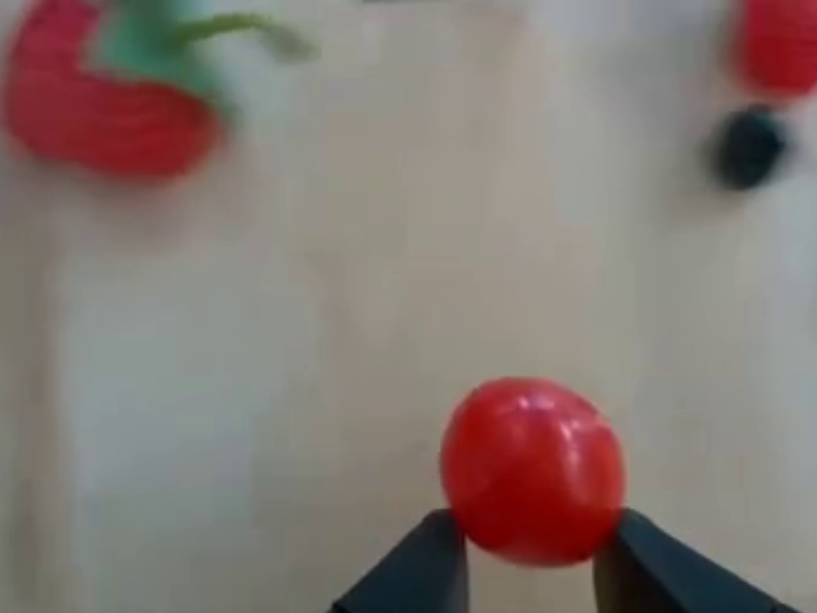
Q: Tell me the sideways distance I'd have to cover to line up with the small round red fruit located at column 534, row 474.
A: left: 3 mm
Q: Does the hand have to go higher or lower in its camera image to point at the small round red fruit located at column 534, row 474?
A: up
